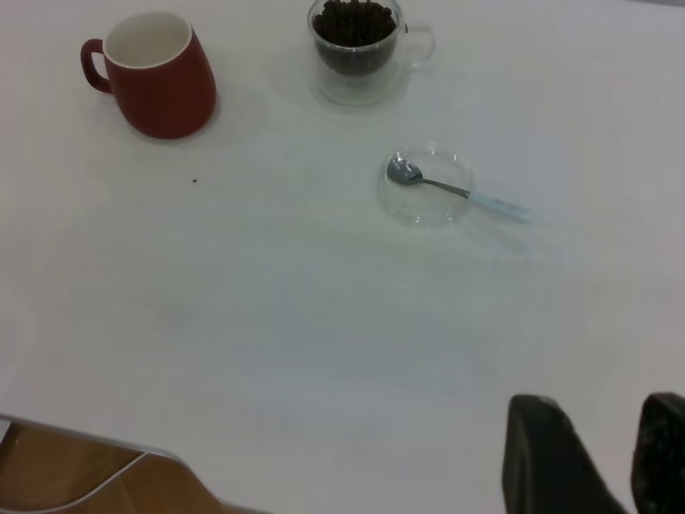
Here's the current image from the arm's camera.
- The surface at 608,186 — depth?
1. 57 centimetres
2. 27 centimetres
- 1
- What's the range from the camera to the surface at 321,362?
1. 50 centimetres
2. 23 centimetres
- 1
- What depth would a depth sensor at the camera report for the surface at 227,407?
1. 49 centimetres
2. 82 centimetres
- 1
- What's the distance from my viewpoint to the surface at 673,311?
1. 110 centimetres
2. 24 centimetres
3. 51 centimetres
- 3
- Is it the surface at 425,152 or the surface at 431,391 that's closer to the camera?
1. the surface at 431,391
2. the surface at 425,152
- 1
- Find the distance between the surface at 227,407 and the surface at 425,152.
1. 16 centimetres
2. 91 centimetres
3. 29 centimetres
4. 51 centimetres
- 3
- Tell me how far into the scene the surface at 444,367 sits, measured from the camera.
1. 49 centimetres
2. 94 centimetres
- 1
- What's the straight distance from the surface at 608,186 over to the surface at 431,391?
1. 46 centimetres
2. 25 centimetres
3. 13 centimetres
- 2
